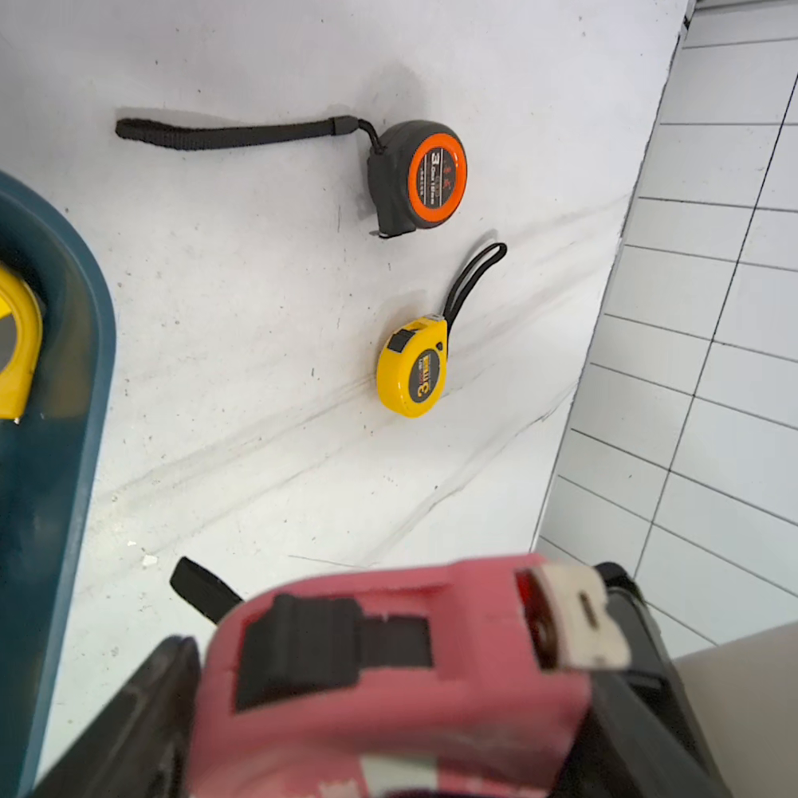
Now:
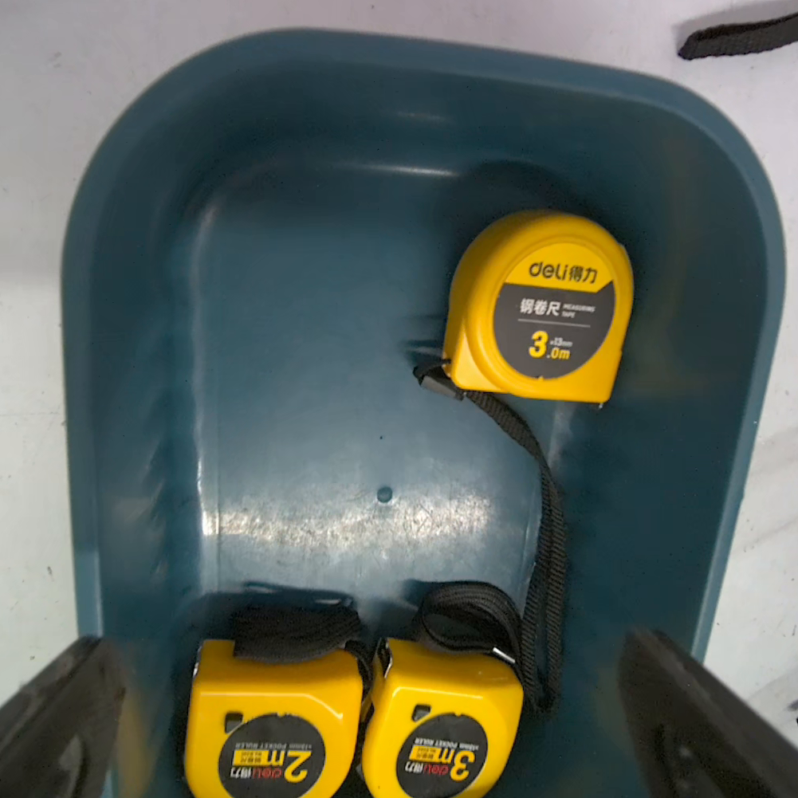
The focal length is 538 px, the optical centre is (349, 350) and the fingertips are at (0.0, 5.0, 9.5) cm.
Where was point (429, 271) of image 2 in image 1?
out of view
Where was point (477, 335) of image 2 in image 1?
out of view
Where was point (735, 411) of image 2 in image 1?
[80, 442]
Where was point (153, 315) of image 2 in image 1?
out of view
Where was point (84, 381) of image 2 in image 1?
out of view
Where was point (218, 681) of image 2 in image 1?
out of view
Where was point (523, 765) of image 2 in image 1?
out of view
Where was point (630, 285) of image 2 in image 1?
[35, 318]
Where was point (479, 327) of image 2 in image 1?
out of view
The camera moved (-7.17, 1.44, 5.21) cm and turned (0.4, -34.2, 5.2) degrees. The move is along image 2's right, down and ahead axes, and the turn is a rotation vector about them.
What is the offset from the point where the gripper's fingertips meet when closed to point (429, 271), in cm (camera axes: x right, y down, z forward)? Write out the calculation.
In image 1: out of view, so can't triangulate
Estimated depth ≈ 17.7 cm
Right of the camera ≈ 2.7 cm
Down from the camera ≈ -2.4 cm
Offset = (right, down, depth) − fingertips = (2.7, -2.4, 17.7) − (0.0, 5.0, 9.5) = (2.7, -7.4, 8.2) cm
Would closing now pinch that exact spot? no
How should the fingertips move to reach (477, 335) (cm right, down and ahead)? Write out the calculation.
In image 1: out of view, so can't triangulate
Estimated depth ≈ 16.0 cm
Right of the camera = (x − centre x) × depth ÷ focal length = (477 − 349) × 16.0 ÷ 538 = 3.8 cm
Down from the camera = (y − centre y) × depth ÷ focal length = (335 − 350) × 16.0 ÷ 538 = -0.4 cm
Offset = (right, down, depth) − fingertips = (3.8, -0.4, 16.0) − (0.0, 5.0, 9.5) = (3.8, -5.4, 6.5) cm
Would closing now pinch that exact spot? no
